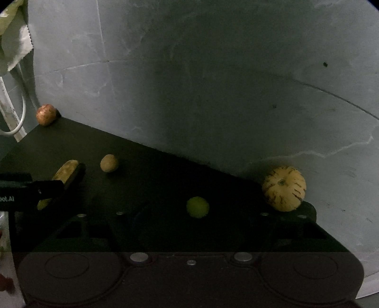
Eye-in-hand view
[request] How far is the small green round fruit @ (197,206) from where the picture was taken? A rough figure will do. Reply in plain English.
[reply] Somewhere near 185 millimetres.
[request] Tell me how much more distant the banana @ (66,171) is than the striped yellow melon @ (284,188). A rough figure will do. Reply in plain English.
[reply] Just about 44 millimetres.
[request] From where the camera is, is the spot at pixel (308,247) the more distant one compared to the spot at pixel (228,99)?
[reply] No.
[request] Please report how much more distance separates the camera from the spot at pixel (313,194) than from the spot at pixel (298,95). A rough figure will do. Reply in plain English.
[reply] Around 64 millimetres deeper.
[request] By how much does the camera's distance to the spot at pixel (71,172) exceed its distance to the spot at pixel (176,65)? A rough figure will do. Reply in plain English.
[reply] About 47 millimetres further away.
